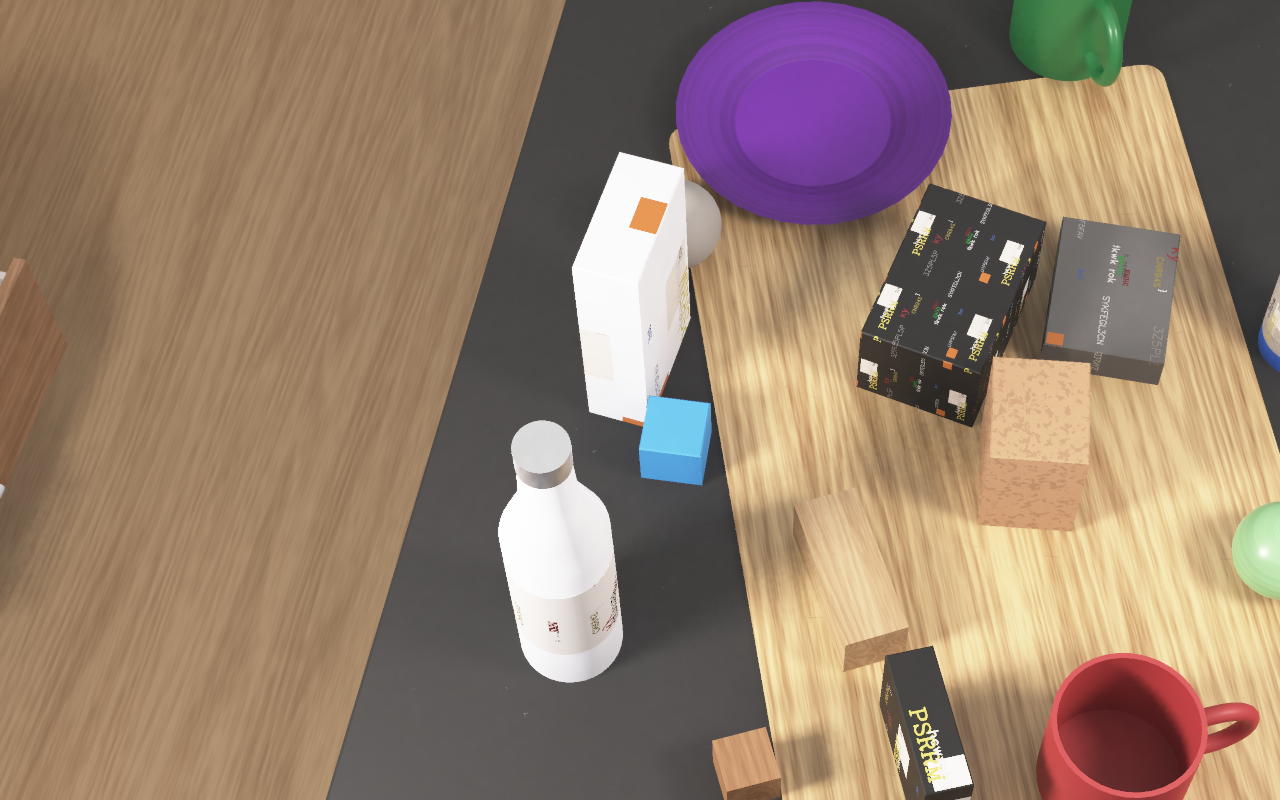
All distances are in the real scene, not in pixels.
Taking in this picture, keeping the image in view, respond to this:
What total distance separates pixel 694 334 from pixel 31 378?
983 mm

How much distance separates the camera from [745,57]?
5.140 feet

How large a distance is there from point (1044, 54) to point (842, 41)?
0.436ft

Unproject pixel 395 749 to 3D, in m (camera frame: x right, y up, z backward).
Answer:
(-0.140, -0.199, -1.349)

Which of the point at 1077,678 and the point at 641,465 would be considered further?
the point at 641,465

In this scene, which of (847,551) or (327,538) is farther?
(327,538)

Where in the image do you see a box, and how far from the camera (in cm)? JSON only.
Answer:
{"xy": [949, 304], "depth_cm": 140.2}

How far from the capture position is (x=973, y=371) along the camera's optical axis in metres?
1.379

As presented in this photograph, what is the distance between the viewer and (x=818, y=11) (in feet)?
5.172

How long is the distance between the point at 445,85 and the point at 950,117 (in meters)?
1.228

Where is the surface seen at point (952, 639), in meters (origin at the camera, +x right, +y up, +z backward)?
(0.181, -0.138, -1.367)

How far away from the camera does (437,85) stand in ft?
8.756

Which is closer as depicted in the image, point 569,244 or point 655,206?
point 655,206

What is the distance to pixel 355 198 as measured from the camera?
2597 millimetres

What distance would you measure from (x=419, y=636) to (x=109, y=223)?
1335 millimetres

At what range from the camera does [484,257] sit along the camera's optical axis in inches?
100.48

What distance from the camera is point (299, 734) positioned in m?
2.290

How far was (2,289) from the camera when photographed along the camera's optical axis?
2.164 metres
